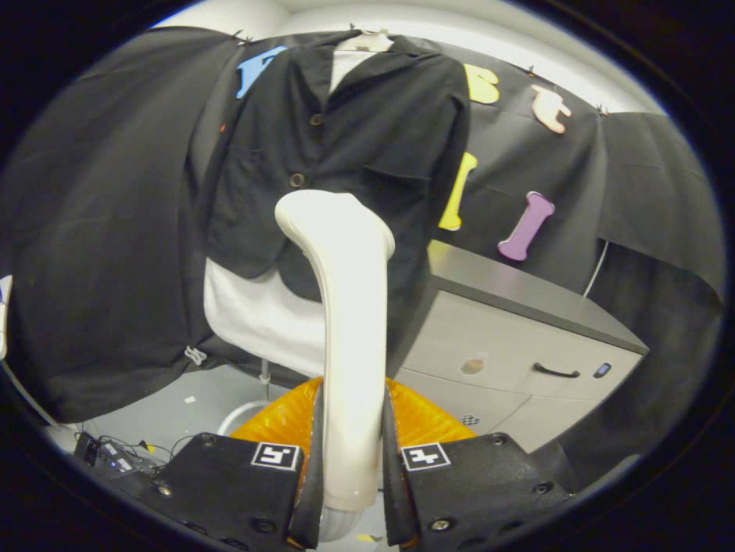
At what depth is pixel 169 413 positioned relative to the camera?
74.3 centimetres

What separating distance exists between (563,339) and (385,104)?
504mm

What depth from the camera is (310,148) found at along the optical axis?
34.6cm

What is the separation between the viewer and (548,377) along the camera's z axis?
30.9 cm

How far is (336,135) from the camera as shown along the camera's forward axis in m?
0.334

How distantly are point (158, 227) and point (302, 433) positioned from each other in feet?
3.784

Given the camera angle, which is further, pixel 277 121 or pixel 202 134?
pixel 202 134

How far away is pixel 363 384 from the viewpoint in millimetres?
112

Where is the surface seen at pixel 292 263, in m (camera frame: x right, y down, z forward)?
(-0.117, -0.023, 0.385)

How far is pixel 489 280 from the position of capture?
0.354 meters

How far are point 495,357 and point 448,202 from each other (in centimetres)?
29.4

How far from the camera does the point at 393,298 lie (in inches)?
15.62

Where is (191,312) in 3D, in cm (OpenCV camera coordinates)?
(-96.3, 23.0, 112.7)

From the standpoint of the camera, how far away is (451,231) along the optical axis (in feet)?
2.761

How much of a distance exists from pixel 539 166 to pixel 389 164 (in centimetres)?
74.8

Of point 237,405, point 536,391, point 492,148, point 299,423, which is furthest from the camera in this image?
point 237,405

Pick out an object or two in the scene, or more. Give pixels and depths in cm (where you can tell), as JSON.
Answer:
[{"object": "white panel", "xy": [256, 315], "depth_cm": 42.2}, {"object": "pale hanger", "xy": [366, 42]}]

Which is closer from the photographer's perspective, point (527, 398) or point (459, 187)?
point (527, 398)
